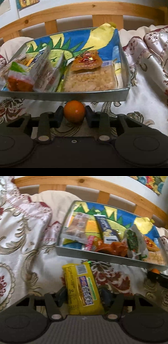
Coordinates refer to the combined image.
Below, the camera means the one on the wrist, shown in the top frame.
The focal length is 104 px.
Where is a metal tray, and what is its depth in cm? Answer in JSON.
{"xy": [59, 95], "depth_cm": 17.2}
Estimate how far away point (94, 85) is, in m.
0.17
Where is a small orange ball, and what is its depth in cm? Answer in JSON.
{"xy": [74, 111], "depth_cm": 12.3}
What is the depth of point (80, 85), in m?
0.18
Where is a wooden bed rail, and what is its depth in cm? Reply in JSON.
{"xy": [73, 10], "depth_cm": 31.3}
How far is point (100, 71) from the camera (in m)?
0.19
